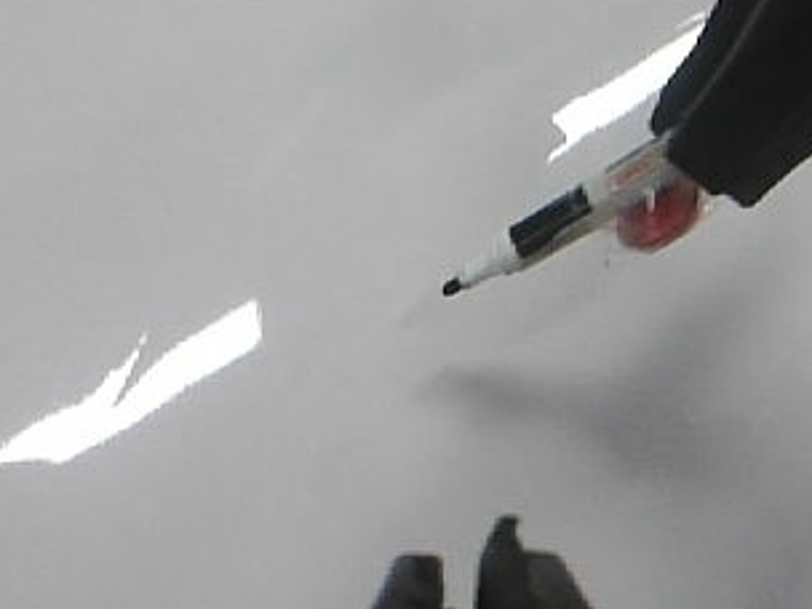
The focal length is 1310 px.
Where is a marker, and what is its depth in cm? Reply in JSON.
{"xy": [645, 169], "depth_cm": 39.1}
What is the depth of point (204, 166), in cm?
43.3
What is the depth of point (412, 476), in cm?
44.3
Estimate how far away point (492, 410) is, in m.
0.461
